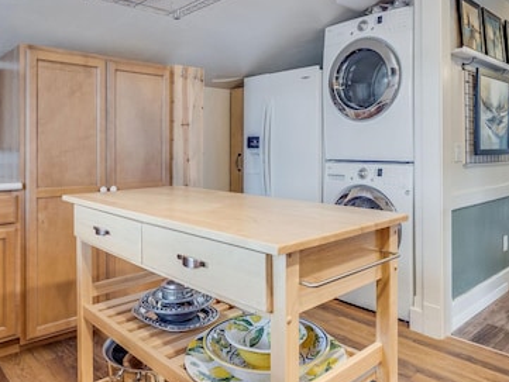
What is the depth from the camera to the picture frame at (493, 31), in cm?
304.5
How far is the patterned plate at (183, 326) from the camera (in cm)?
153.4
